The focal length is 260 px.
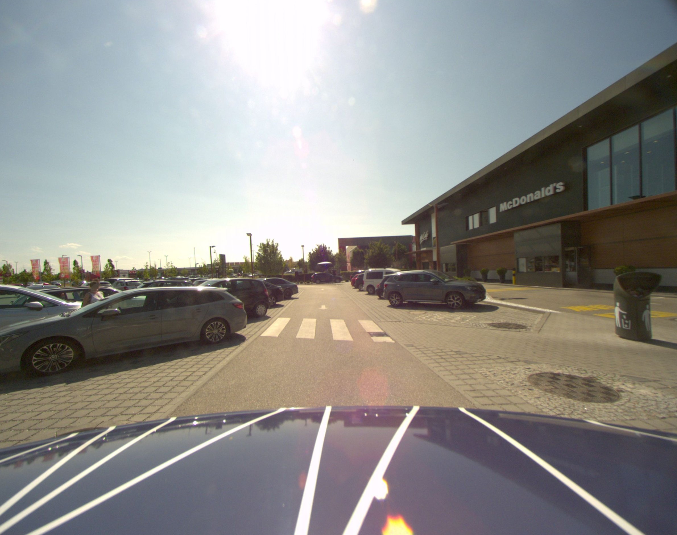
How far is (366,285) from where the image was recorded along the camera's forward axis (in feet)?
62.7

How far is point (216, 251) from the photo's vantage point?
45.1m

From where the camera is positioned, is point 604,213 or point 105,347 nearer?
point 105,347

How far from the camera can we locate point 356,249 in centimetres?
7524

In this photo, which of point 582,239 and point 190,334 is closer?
point 190,334

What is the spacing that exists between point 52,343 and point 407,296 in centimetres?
1093

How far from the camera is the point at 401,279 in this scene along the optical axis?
12.0m

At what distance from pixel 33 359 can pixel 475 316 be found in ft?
36.5

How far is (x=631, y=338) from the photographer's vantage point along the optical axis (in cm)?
519

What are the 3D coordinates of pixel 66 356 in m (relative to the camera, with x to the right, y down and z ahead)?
(-4.69, 1.54, 4.23)

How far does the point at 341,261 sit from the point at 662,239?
208 feet

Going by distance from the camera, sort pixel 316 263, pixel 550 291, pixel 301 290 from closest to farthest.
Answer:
pixel 550 291 → pixel 301 290 → pixel 316 263

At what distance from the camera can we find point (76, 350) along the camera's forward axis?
4339 mm

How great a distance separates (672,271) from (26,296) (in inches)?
886

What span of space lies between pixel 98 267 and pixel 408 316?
60562mm

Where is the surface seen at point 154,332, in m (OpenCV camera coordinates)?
(-3.83, 1.35, 5.20)

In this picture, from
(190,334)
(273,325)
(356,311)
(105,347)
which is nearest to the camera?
(105,347)

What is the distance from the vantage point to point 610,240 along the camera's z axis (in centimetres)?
1392

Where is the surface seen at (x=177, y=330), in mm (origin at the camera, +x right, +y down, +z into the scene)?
(-3545, 1370, 5499)

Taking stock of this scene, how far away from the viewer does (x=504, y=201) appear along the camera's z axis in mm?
21629

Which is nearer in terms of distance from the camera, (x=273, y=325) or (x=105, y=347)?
(x=105, y=347)

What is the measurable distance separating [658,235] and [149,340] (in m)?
19.5

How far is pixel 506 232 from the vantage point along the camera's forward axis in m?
19.2
